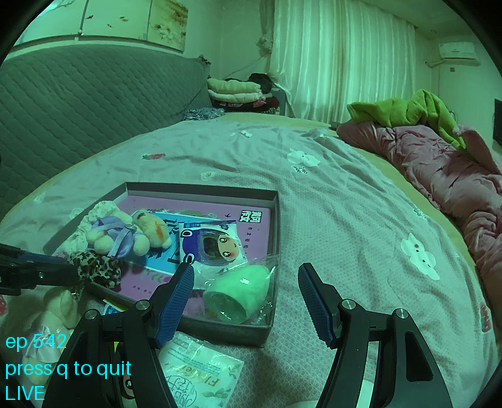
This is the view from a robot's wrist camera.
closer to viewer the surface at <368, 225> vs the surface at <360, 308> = surface at <360, 308>
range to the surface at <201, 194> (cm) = 32.5
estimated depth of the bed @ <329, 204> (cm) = 31.2
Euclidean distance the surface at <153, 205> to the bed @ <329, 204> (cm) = 30.8
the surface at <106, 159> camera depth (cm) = 48.9
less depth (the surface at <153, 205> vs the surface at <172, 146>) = surface at <153, 205>
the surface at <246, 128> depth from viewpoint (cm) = 79.2
